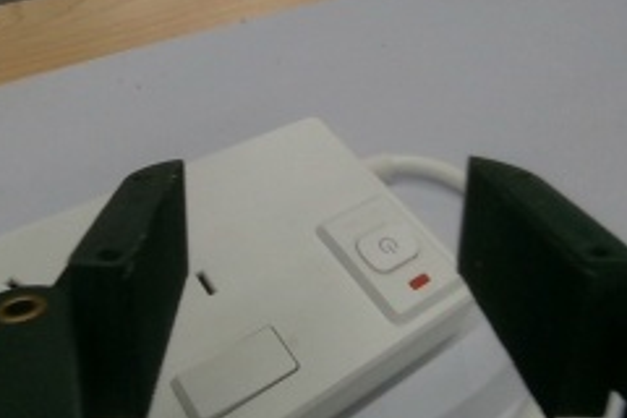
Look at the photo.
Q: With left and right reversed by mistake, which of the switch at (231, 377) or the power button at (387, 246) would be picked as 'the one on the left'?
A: the power button
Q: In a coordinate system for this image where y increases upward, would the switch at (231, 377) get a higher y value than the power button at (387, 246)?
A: no
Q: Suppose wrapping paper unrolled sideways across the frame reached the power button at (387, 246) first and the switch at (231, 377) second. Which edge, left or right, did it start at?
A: right
